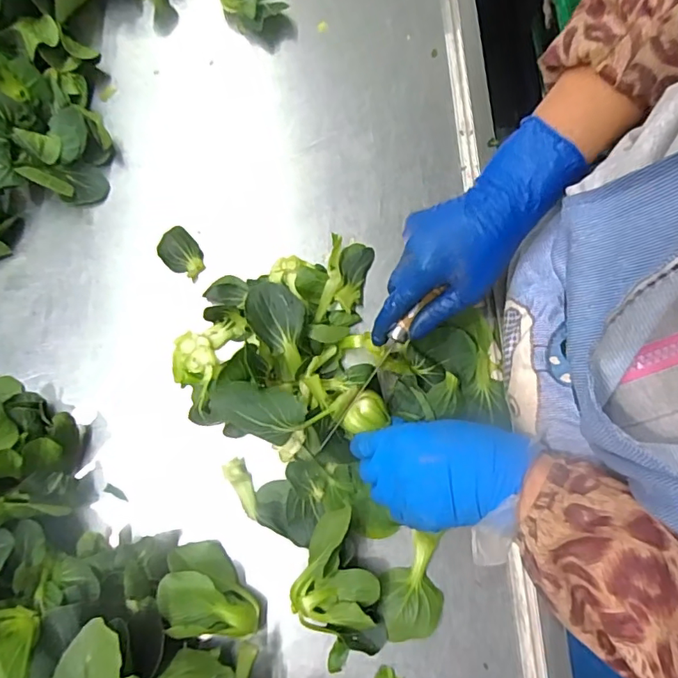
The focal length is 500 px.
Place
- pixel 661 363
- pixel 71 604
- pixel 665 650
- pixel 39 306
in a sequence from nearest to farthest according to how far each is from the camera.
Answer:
pixel 661 363
pixel 665 650
pixel 71 604
pixel 39 306

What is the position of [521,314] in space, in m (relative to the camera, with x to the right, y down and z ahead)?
(0.127, -0.017, 0.351)

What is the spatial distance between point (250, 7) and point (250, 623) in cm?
54.2

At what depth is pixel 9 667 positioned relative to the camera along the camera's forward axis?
0.298 meters

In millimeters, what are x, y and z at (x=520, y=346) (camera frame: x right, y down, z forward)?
(122, 5, 338)

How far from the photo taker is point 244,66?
501mm

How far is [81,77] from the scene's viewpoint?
0.459m

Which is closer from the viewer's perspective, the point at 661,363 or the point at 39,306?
the point at 661,363

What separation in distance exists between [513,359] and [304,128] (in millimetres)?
298

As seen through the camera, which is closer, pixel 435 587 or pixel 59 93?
pixel 435 587

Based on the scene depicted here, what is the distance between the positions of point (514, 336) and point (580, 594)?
162 mm

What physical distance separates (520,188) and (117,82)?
1.315 feet

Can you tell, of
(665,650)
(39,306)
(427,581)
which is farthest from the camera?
(39,306)

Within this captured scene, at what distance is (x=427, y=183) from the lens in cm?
46.6

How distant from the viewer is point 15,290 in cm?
44.8

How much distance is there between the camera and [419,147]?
475mm

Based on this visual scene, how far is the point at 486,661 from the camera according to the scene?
14.71 inches

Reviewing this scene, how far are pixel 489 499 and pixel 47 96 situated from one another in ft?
1.640

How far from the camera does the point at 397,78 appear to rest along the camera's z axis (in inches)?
19.42

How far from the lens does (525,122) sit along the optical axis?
34.9 centimetres

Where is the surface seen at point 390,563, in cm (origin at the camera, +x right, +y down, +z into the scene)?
(4.0, 17.6, 39.3)

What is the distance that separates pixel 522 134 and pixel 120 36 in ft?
1.391
